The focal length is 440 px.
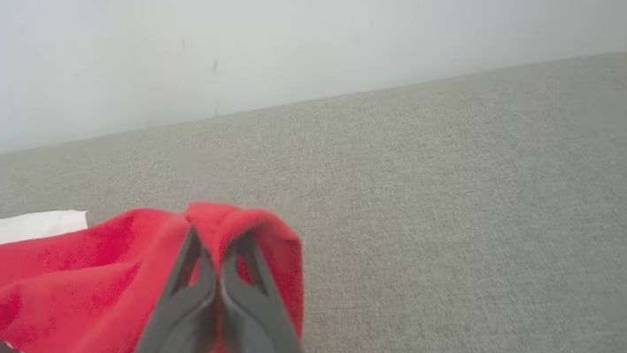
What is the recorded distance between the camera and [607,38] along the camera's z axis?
0.577 m

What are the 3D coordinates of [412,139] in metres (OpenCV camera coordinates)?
(0.076, -0.028, 0.360)

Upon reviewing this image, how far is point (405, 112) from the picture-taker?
0.403 meters

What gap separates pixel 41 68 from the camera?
1.864 feet

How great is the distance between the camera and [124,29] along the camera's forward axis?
1.794 ft

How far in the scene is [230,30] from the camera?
555mm

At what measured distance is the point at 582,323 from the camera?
8.74 inches

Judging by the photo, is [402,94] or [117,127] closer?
[402,94]

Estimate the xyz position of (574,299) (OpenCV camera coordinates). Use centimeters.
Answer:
(12.9, 6.2, 23.2)

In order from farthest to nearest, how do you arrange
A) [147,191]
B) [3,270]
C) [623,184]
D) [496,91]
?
[496,91] → [147,191] → [623,184] → [3,270]

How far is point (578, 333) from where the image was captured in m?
0.218

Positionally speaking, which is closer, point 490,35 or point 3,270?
point 3,270

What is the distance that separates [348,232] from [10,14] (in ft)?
1.795

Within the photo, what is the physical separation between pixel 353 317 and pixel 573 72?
330 mm

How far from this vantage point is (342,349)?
0.218 meters

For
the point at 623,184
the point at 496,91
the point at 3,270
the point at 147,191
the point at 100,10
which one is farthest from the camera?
the point at 100,10

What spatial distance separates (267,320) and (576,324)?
0.675 feet

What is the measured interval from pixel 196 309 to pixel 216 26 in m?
0.532

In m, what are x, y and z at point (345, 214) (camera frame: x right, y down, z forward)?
(0.022, 0.025, 0.295)

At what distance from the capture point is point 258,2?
53.9cm

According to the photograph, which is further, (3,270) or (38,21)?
(38,21)

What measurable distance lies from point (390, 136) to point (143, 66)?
376mm

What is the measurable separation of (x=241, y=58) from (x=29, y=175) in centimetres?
30.0
